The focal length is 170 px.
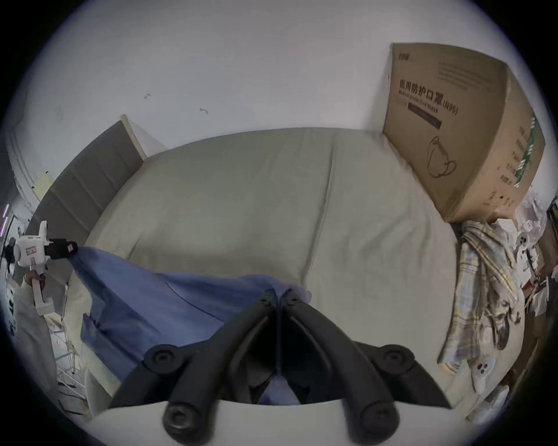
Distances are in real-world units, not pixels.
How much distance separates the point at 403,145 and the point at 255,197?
2.100ft

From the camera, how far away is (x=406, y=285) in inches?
9.66

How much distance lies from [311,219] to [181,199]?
1.342ft

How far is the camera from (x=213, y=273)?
309mm

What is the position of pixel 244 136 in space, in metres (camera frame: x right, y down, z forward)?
(-0.167, -0.419, 0.717)

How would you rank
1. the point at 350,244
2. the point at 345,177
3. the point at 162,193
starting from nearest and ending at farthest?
the point at 350,244 → the point at 345,177 → the point at 162,193

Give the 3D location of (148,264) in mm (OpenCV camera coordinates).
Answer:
(-338, 108, 334)

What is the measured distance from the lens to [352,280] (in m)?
0.273

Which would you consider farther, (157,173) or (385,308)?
(157,173)

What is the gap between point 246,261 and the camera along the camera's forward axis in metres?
0.320

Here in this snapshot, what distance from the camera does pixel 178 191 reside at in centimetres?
50.5

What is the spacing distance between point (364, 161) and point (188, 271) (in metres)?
0.610

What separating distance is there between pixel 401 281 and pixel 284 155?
1.690 ft

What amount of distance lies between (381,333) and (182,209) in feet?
1.876

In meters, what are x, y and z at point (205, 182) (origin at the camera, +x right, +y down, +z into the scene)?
(-0.244, -0.136, 0.508)

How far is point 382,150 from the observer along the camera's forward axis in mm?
539

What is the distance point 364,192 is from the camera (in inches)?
15.78

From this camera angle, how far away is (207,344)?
0.052m

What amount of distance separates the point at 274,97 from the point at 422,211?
744 mm

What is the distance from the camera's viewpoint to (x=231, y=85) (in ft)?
1.872

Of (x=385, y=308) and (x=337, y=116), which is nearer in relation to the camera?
(x=385, y=308)

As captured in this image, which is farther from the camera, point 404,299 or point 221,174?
point 221,174

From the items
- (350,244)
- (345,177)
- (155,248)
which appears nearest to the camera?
(350,244)
